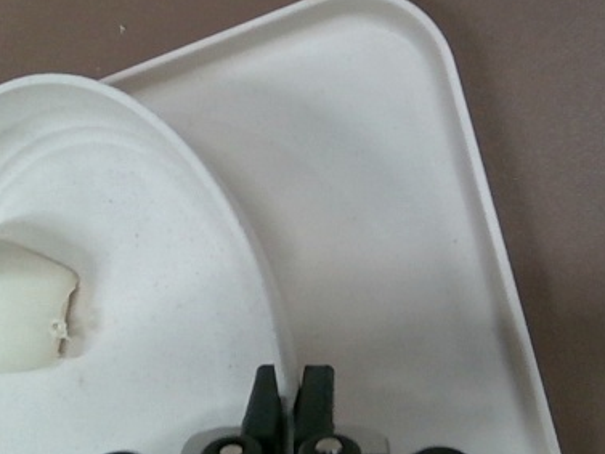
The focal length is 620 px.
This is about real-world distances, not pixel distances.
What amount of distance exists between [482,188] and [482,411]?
0.213 feet

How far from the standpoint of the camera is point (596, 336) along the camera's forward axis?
0.566 ft

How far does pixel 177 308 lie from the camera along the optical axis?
17.3cm

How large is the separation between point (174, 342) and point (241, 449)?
0.058 m

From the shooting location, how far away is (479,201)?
0.181 metres

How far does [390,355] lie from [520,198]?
0.062 meters

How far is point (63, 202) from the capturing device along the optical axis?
184mm

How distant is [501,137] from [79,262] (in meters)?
0.129

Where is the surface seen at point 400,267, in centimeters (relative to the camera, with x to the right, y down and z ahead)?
(3.0, 1.2, 19.1)

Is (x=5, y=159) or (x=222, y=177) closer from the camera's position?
(x=5, y=159)

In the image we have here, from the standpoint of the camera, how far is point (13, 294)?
17.7 centimetres

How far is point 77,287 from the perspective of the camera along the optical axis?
0.608ft

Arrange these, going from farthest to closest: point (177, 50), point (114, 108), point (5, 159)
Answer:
1. point (177, 50)
2. point (5, 159)
3. point (114, 108)

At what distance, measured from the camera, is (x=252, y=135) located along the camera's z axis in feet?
0.688

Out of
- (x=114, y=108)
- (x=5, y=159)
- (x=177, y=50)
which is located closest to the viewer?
(x=114, y=108)

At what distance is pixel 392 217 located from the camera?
7.55 inches

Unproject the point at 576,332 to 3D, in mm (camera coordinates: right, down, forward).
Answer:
(78, 30, 175)

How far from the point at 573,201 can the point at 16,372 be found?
0.172 meters

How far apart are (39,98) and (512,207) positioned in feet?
0.449

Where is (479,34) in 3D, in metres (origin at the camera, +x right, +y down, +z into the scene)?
(0.054, -0.059, 0.183)

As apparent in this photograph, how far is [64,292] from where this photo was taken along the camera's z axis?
0.596 ft

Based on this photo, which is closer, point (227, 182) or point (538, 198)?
point (538, 198)

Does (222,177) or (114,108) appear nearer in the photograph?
(114,108)
